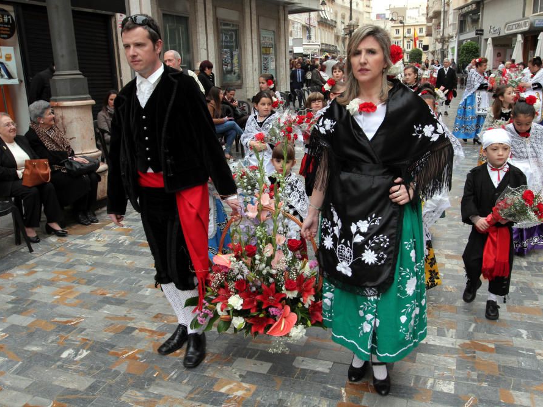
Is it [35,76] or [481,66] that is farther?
[481,66]

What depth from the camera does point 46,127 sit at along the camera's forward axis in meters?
6.15

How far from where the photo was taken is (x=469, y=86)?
36.8 ft

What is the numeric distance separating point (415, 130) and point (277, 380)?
1.72 metres

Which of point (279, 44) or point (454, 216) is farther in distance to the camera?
point (279, 44)

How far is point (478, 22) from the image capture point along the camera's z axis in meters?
44.1

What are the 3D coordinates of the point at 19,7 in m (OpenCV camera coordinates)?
(-4.66, -3.63, 9.15)

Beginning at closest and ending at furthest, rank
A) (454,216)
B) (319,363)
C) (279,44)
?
1. (319,363)
2. (454,216)
3. (279,44)

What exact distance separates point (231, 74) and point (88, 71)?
6.68 meters

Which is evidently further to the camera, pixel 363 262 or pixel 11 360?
pixel 11 360

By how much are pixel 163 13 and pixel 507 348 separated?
41.5ft

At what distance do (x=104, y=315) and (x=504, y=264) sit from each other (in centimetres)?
314

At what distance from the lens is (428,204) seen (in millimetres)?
3966

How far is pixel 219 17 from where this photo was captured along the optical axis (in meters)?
15.7

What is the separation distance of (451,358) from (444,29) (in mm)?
65264

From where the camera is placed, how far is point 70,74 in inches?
262

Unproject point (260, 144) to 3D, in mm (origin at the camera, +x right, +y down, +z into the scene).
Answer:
(-96, -524, 4320)

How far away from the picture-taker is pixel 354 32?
2634 mm

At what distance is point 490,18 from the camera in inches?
1564

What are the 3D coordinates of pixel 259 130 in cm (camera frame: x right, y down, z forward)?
(-14, -81, 545)

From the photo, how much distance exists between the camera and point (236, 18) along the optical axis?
16598 millimetres

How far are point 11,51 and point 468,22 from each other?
47739 mm

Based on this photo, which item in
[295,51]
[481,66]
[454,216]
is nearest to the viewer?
[454,216]
